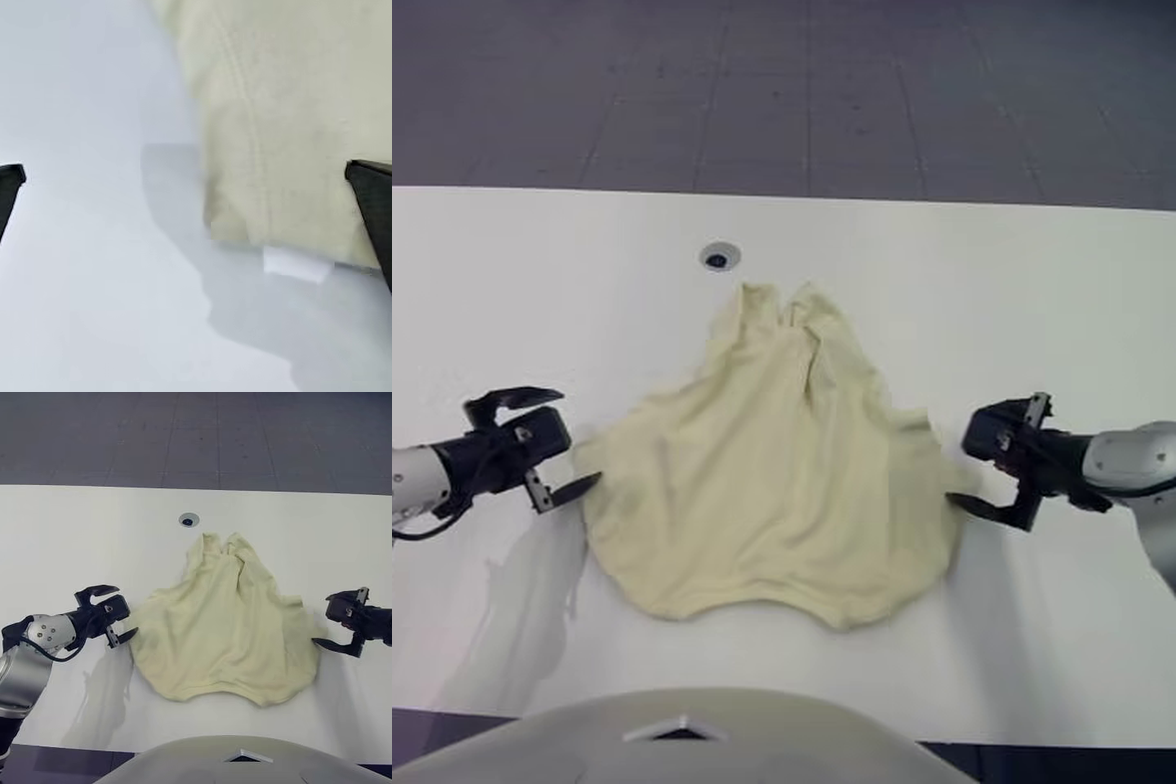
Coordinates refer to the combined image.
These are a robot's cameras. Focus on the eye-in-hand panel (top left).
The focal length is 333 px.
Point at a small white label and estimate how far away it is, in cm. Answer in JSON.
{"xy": [296, 266], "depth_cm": 11.7}
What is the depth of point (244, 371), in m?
0.12
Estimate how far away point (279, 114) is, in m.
0.11
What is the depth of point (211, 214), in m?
0.11
